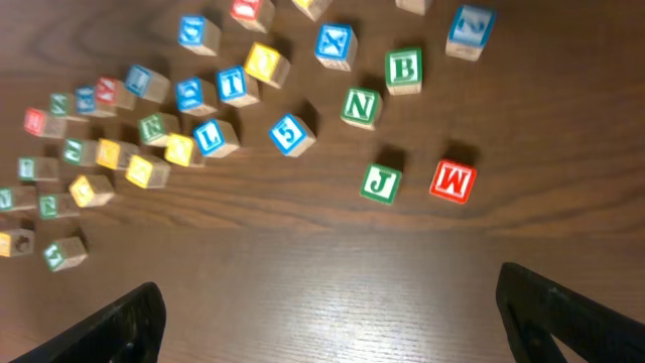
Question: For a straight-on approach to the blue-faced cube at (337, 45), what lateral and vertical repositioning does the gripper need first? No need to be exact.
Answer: right 1 centimeter; up 6 centimeters

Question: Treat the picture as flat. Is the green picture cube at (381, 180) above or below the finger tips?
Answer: above

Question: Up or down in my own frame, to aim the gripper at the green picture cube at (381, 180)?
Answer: down

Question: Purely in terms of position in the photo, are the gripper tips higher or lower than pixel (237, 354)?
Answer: higher

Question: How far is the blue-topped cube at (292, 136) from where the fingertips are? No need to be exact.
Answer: 23 centimeters

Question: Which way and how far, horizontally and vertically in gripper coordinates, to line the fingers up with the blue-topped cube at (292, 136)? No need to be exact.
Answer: left 3 centimeters, down 2 centimeters

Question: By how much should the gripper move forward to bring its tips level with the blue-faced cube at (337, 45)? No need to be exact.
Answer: 25 centimeters

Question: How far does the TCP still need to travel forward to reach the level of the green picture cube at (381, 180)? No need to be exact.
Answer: 19 centimeters

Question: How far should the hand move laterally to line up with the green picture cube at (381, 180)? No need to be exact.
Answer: right 5 centimeters

